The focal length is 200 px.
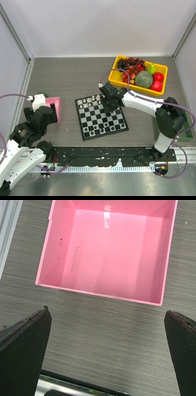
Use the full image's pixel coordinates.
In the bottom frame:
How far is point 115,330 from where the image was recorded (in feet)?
1.056

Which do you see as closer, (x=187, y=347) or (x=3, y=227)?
(x=187, y=347)

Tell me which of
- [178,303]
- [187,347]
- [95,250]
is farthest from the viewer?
[95,250]

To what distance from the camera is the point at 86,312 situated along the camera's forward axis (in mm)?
333

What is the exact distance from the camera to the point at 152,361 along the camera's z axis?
0.307 meters

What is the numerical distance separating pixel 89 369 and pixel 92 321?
0.076 metres

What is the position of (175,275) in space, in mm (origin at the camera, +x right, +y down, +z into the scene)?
(122, -36, 310)

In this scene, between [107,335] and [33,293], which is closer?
[107,335]

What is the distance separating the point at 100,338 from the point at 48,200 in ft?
0.845

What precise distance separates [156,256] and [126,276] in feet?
0.187

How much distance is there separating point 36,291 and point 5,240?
0.406 feet

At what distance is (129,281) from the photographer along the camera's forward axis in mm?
321

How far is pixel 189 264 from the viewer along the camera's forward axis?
30.6 centimetres

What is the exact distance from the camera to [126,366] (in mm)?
314

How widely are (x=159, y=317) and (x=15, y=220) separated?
0.305 metres

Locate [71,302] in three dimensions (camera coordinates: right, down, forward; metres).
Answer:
(-0.044, 0.007, 0.340)

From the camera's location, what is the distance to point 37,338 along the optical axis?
0.125 meters

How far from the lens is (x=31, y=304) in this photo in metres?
0.353

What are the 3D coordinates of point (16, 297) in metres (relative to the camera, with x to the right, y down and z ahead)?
(-0.140, -0.002, 0.360)

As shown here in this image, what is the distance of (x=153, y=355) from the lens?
1.009ft

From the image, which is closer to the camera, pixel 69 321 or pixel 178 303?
pixel 178 303

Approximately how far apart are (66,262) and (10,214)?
158 millimetres

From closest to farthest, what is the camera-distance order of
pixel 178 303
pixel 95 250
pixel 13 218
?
pixel 178 303
pixel 95 250
pixel 13 218
